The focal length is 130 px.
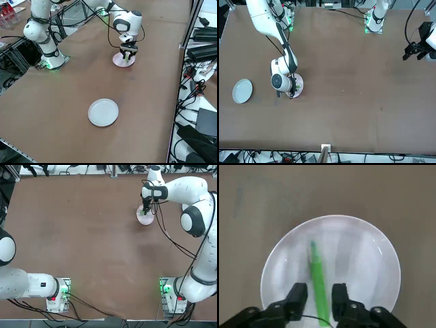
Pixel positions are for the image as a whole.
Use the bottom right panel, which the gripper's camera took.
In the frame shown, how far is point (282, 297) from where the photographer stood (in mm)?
169

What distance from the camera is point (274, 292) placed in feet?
0.543

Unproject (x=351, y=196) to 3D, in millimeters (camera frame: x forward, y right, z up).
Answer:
(173, 31, 67)

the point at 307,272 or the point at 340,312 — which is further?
the point at 307,272

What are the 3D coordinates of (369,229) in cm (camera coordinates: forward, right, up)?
(16.8, 5.2, 2.3)

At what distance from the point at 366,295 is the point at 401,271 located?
0.222ft

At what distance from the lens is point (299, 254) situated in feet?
0.544

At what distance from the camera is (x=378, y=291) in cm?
19.1

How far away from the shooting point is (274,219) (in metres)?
0.161

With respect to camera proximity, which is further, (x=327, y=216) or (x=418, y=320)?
(x=418, y=320)

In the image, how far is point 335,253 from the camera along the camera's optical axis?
0.174 metres

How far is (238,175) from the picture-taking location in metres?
0.148

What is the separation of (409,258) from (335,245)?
0.121 meters

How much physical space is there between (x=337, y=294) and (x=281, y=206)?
121 mm

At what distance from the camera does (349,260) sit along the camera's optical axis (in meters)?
0.179

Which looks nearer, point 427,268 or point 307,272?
point 307,272

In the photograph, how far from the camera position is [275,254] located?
0.155 m

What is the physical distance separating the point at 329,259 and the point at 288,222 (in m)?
0.070

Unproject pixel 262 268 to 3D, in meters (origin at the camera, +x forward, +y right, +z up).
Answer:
(0.166, -0.084, -0.027)

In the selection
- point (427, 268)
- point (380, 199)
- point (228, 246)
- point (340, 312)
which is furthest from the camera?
point (427, 268)

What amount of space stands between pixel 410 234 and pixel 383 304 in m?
0.112

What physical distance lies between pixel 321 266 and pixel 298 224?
2.39 inches

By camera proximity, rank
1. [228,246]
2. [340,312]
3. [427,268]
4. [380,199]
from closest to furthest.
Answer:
[340,312], [228,246], [380,199], [427,268]
